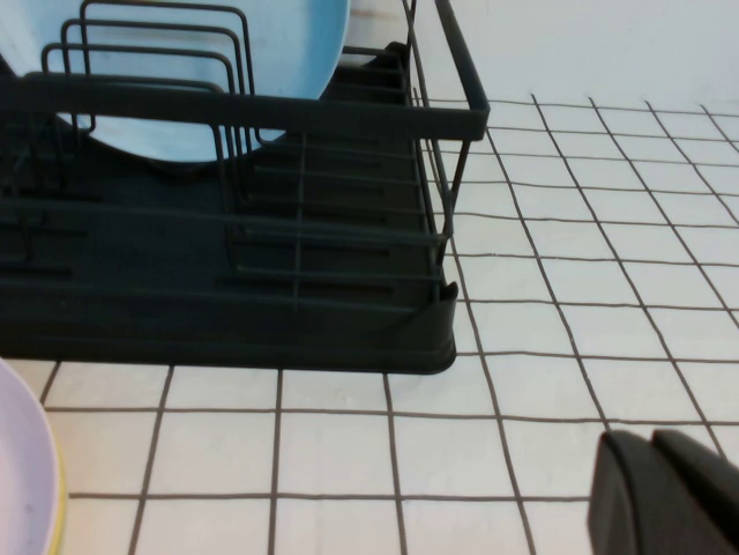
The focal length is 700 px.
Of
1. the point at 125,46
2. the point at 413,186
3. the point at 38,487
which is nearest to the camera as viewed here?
the point at 38,487

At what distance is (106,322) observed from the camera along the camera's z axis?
34.6cm

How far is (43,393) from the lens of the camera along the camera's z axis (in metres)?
0.323

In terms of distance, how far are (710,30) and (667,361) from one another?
13.65 inches

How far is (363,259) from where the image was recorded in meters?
0.401

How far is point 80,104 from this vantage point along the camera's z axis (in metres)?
0.246

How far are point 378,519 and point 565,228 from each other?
26.0 centimetres

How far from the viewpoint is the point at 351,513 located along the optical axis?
29.5 centimetres

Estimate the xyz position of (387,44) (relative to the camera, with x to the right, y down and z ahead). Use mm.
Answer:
(21, -182, 529)

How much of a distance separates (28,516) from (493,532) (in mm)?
183

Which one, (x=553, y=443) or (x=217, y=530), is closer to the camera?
(x=217, y=530)

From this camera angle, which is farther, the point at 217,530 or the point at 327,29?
the point at 327,29

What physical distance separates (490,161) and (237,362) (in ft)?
0.894

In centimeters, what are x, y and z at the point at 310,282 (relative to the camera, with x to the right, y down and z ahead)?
(-2.7, -0.2, 38.0)

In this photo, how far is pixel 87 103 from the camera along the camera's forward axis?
24.5 centimetres

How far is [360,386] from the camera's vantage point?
34.8 cm

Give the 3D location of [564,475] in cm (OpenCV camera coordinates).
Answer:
(9.4, 8.8, 32.3)

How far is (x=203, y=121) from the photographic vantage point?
0.250 m

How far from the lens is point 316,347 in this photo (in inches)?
13.85

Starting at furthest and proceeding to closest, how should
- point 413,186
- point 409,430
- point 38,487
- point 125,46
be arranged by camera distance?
point 413,186 > point 125,46 > point 409,430 > point 38,487

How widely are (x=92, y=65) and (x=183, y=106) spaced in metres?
0.181

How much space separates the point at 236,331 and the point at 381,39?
0.285m

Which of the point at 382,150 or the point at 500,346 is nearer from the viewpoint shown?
the point at 500,346
